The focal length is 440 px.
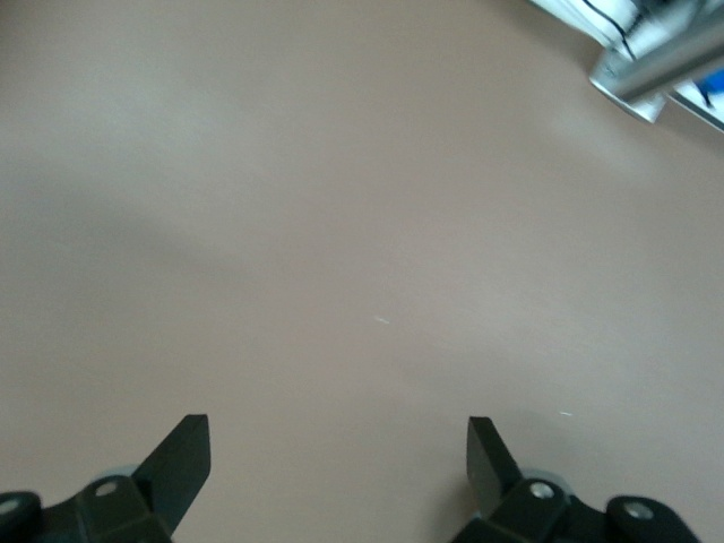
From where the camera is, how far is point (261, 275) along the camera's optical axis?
46.2 cm

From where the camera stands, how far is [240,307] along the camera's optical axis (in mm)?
463

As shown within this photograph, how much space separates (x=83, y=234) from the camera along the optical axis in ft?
1.464

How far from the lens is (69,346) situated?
0.454 meters

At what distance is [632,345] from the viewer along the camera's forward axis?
0.497m

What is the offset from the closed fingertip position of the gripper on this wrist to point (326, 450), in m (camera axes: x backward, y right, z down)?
(-0.317, -0.033, 0.130)

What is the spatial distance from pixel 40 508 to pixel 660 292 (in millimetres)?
570

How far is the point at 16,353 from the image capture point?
45.1cm

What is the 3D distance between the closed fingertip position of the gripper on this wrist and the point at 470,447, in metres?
0.049

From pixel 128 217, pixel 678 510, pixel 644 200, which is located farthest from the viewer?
pixel 678 510

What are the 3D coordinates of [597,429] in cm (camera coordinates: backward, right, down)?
(-50.2, 26.8, 17.6)

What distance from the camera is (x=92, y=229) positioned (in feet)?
1.464

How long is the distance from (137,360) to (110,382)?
38 millimetres

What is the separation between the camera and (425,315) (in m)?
0.478

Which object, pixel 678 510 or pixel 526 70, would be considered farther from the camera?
pixel 678 510

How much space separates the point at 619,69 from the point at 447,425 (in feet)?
1.388

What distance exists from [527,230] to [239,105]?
333 mm

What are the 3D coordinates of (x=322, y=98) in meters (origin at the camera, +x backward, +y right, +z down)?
(-0.453, -0.044, -0.184)

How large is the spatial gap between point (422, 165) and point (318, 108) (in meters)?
0.124

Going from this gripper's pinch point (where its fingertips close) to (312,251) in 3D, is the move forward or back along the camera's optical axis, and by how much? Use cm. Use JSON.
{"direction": "forward", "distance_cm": 30.0}

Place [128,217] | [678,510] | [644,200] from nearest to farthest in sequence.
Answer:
[128,217] < [644,200] < [678,510]

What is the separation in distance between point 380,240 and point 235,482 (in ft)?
1.010

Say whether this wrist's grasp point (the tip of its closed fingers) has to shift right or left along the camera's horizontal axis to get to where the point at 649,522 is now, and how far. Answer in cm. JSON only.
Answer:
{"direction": "right", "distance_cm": 7.0}

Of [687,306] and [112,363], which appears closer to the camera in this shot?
[112,363]

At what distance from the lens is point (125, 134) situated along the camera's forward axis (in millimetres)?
442

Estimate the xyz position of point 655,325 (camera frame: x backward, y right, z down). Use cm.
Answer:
(-49.7, 33.2, 5.6)

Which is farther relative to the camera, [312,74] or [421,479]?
[421,479]
